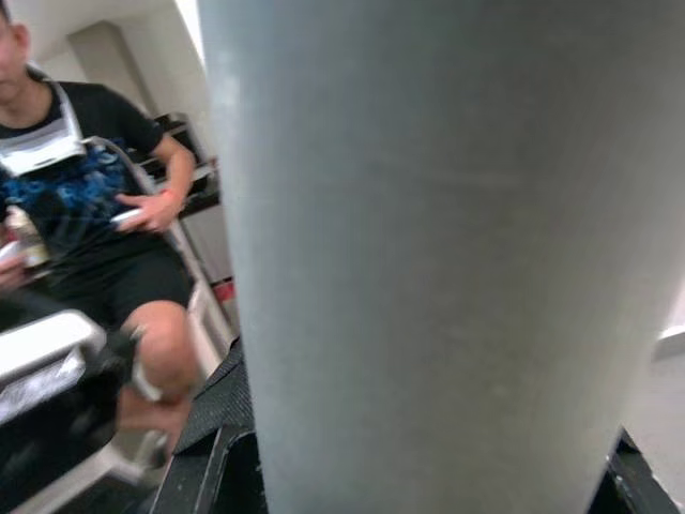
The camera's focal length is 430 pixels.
Which of these is closer to the viewer: point (577,291) or point (79,444)? Tell me briefly.
Point (577,291), by the look of it.
Which of these is closer to the viewer: point (548,157) or point (257,426)? Tell me briefly.
Point (548,157), by the look of it.
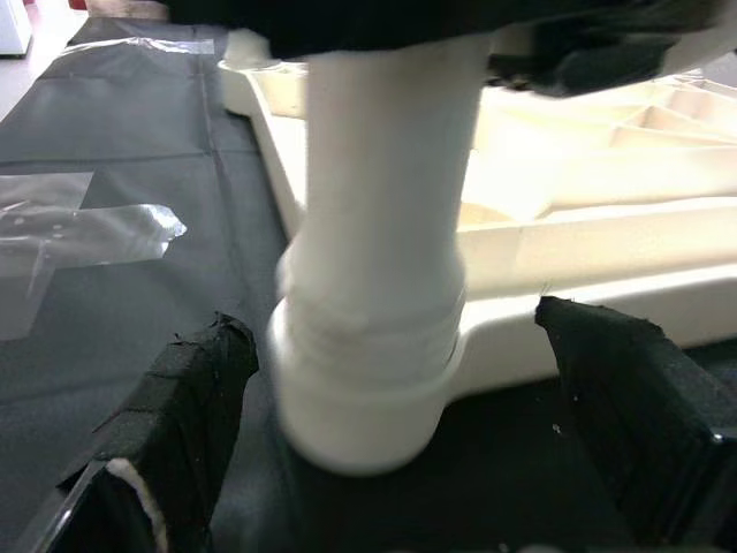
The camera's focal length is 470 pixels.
Which of these is closer to the viewer: point (318,343) or point (29,135)? Tell me briefly.
Point (318,343), by the look of it.
Which of these is closer to the viewer: point (417,227) or point (128,25)? Tell me briefly.
Point (417,227), by the look of it.
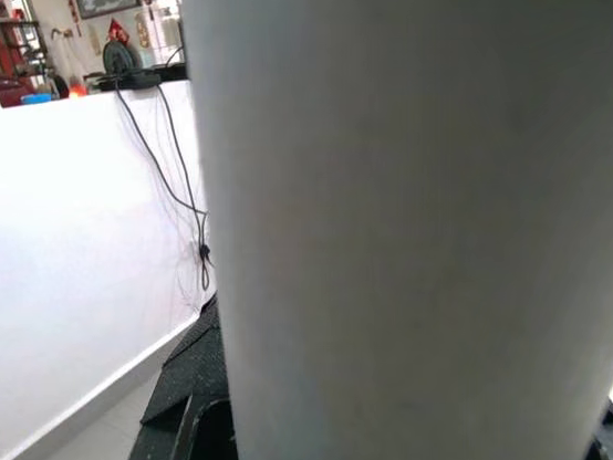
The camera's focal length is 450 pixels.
Which of these is closer to the viewer: point (62,404) or point (532,63)? Tell me briefly.
Point (532,63), by the look of it.
Which of these is closer to the viewer: point (35,154) or point (138,146)? Tell me briefly.
Point (35,154), by the look of it.
